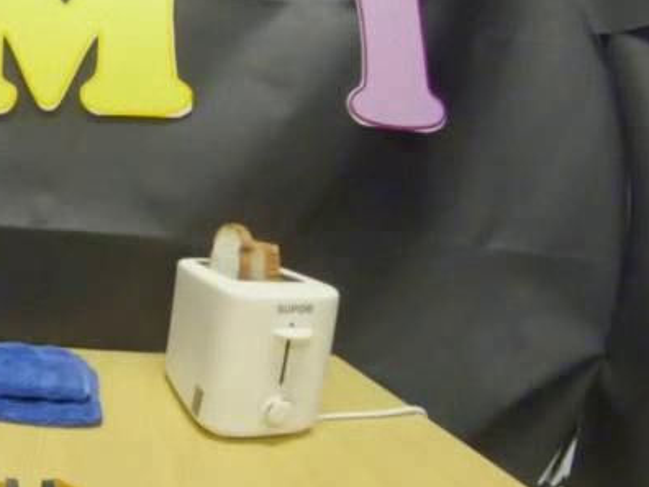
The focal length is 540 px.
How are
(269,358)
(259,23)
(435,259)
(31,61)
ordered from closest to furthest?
(269,358)
(31,61)
(259,23)
(435,259)

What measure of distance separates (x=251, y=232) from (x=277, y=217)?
0.042 metres

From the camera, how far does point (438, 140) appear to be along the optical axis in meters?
0.753

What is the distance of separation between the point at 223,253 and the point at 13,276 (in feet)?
0.946

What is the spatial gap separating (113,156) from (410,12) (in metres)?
0.503

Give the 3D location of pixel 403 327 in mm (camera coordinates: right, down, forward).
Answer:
(128, 133, 779)

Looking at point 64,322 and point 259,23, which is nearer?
point 64,322

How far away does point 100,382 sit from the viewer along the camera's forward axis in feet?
1.816

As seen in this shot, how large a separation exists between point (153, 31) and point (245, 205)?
0.294m

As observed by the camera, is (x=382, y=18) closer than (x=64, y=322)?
No

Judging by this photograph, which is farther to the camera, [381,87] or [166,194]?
[381,87]

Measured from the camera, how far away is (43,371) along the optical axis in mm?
477

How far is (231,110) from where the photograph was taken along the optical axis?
0.669m

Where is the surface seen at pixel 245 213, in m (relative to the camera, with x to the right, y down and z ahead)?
(-0.105, -0.043, 0.683)

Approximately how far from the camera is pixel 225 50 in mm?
665

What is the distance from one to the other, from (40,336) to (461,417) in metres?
0.683

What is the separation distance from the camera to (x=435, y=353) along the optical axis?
794 mm

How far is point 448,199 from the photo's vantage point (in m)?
0.769

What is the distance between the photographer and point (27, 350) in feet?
1.685

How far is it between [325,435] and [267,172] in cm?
37.2

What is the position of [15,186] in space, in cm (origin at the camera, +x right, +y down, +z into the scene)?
(-39.4, -9.0, 58.4)

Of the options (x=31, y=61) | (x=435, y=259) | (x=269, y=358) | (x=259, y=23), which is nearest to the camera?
(x=269, y=358)

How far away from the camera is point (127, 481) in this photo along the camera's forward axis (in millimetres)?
356
